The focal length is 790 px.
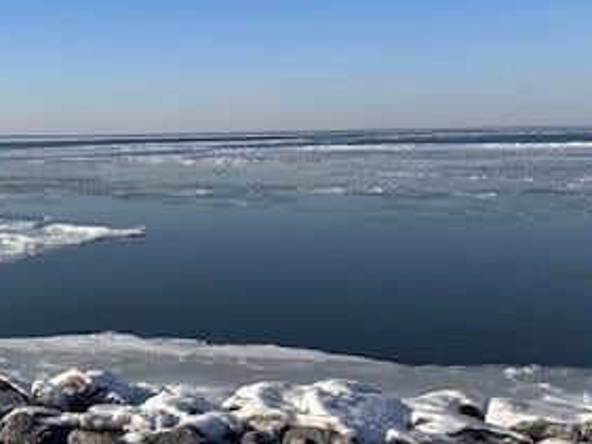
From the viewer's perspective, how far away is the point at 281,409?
8239 mm

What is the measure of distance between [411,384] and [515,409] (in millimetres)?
1331

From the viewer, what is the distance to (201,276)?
50.6 ft

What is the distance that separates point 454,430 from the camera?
7978mm

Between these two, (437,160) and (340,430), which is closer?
(340,430)

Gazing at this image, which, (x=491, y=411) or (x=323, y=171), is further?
(x=323, y=171)

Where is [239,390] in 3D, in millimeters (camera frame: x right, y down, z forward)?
(-667, 1869, 9007)

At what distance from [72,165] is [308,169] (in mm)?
16996

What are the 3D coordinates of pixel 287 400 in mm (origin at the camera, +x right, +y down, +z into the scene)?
(-129, 1847, 8496)

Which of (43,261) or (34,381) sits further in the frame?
(43,261)

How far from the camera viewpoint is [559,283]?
49.8ft

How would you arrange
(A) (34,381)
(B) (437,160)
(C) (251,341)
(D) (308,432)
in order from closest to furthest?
1. (D) (308,432)
2. (A) (34,381)
3. (C) (251,341)
4. (B) (437,160)

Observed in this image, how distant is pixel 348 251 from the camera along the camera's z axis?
699 inches

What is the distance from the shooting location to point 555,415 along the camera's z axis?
28.7 ft

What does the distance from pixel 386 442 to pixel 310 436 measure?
2.28 feet

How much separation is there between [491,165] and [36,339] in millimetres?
37495

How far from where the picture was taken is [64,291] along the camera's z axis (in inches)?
554

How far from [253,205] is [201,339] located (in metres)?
14.8

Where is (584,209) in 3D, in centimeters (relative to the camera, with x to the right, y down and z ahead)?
(802, -43, 2463)

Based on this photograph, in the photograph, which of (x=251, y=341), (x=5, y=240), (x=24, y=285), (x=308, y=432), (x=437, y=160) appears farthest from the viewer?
(x=437, y=160)

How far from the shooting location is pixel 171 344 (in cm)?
1104

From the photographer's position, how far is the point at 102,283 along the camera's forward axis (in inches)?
579

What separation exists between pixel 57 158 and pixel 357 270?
49.6m
